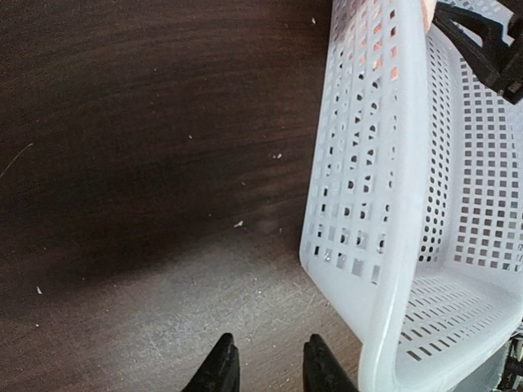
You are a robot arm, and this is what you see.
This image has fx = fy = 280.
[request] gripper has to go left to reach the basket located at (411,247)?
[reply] no
